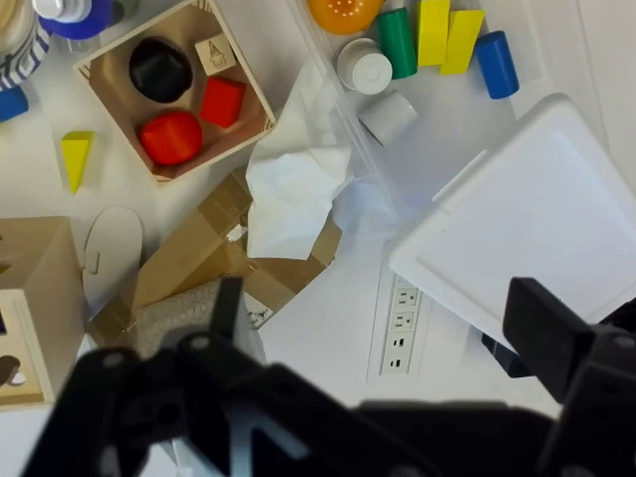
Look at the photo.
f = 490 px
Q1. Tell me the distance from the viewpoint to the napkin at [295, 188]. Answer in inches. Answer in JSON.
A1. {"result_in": 18.8}

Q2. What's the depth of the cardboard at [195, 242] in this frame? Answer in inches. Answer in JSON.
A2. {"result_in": 19.9}

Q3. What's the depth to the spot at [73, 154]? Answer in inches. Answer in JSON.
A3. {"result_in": 18.1}

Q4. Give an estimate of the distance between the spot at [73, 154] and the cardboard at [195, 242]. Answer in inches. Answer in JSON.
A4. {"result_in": 5.8}

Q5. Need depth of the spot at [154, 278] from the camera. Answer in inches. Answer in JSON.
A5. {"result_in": 20.1}

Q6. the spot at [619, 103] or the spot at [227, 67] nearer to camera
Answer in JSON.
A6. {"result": "spot at [227, 67]"}

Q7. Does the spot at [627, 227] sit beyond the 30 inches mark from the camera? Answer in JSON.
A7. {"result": false}

